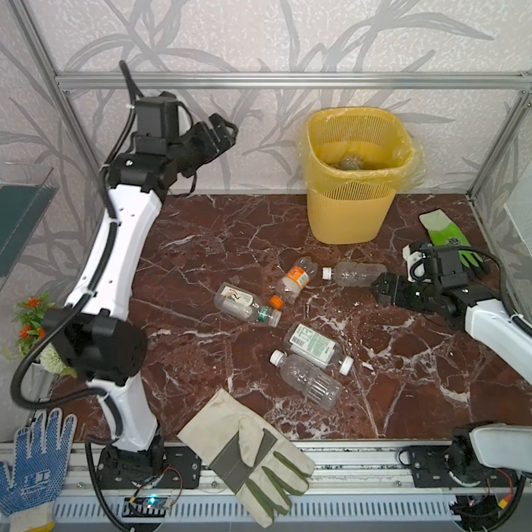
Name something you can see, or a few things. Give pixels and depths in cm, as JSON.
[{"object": "clear bottle white cap", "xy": [352, 162], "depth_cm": 107.2}, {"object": "yellow bin liner bag", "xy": [366, 143], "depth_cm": 109.8}, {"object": "yellow ribbed plastic bin", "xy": [356, 158], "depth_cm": 108.0}]
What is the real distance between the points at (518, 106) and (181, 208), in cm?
99.2
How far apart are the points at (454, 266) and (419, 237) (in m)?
0.457
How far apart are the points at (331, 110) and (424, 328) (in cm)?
60.4
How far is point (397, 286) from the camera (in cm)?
79.1
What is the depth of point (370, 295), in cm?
100.8
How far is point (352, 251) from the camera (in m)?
1.097
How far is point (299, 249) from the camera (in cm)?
110.3
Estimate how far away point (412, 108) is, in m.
1.064
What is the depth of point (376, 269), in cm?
99.2
